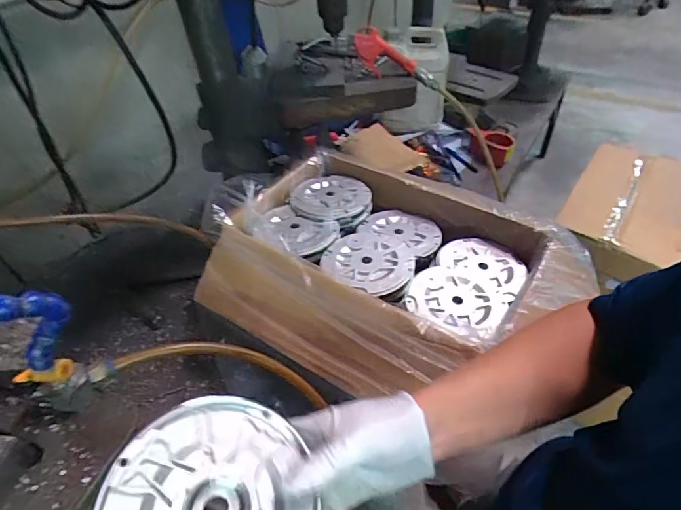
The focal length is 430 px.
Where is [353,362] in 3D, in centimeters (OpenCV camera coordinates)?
(1.8, 13.8, 55.0)

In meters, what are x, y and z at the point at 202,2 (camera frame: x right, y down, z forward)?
(-0.212, -0.392, 0.693)

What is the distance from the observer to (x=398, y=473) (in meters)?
0.321

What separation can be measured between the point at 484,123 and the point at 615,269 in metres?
0.779

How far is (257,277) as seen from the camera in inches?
24.68

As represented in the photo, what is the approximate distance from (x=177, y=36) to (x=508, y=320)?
0.909 m

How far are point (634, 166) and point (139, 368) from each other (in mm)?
1215

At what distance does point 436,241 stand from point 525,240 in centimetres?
13.5

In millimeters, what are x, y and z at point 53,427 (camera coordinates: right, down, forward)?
(-229, 138, 358)

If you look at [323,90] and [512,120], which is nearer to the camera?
[323,90]

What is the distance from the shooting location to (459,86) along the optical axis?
54.01 inches

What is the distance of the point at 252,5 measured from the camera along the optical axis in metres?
1.264

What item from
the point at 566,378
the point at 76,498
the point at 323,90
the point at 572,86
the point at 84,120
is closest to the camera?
the point at 76,498

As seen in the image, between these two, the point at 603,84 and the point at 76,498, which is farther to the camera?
the point at 603,84

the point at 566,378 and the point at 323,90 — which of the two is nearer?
the point at 566,378

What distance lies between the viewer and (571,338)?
370mm

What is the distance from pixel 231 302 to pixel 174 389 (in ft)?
0.671

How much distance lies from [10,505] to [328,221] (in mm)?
502

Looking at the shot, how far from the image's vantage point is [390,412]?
12.64 inches

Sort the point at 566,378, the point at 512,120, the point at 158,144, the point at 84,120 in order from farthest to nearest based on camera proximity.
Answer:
the point at 512,120 → the point at 158,144 → the point at 84,120 → the point at 566,378

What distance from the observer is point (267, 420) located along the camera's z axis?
320 mm

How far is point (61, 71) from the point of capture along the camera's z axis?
102.6cm

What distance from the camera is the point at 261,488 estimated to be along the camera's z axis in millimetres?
297
